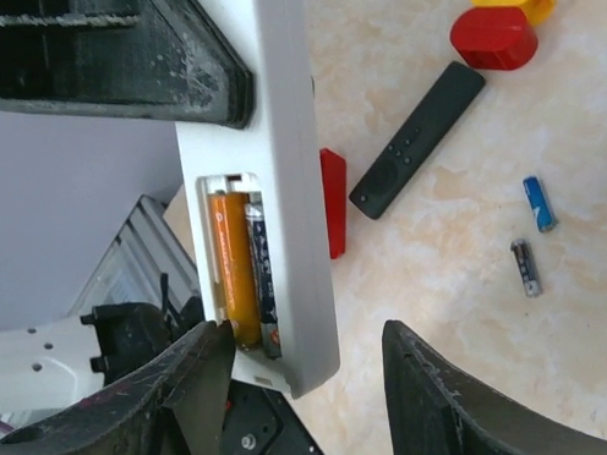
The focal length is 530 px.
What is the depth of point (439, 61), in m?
0.476
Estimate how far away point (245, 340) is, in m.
0.149
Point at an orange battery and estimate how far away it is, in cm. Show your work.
Location: (227, 202)
Endpoints: (228, 194), (242, 344)
Size in the image = √((242 - 228)² + (344 - 194)²) = 151 px
Actual size ≈ 4.2 cm
Depth = focal length × actual size / size in the image = 530 × 4.2 / 151 = 14.7 cm
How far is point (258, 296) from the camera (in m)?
0.146
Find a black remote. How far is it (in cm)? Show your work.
Location: (458, 86)
Endpoints: (361, 209), (470, 70)
Size in the image = √((470 - 361)² + (209 - 70)²) = 177 px
Actual size ≈ 14.8 cm
Depth = focal length × actual size / size in the image = 530 × 14.8 / 177 = 44.3 cm
